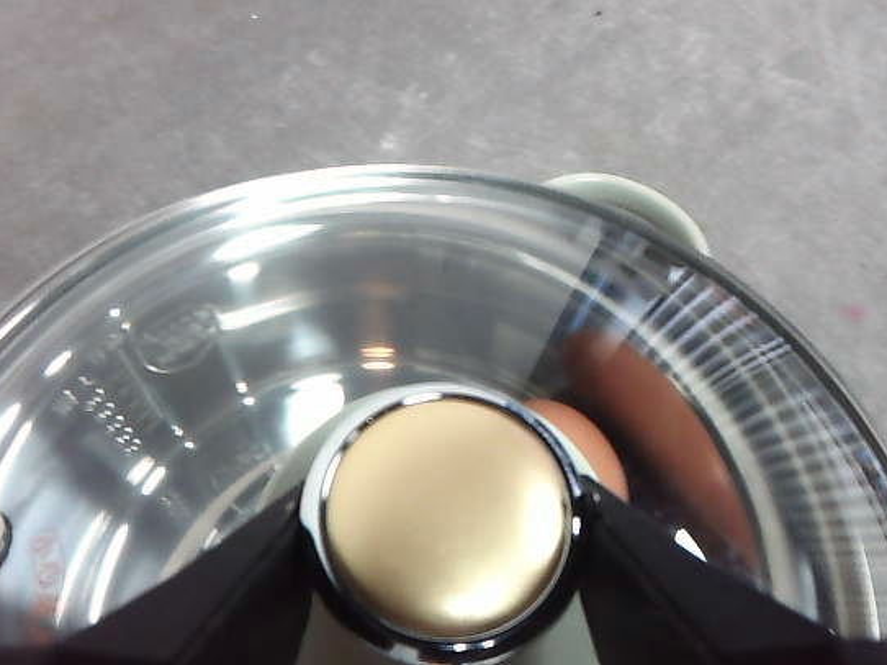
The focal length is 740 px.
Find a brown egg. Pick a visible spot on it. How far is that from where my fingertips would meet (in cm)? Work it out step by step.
Where the fingertips would meet: pixel (443, 503), depth ≈ 13.3 cm
Brown egg: pixel (601, 451), depth ≈ 25.6 cm
Ahead = object depth - fingertip depth = 25.6 - 13.3 = 12.3 cm
Right of the fingertips ≈ 5.4 cm
Down from the fingertips ≈ 0.7 cm
Total distance = √(ahead² + right² + down²) = √(12.3² + 5.4² + 0.7²) = 13.5 cm
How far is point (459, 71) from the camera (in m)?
0.470
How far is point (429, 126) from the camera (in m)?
0.444
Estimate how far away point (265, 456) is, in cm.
26.5
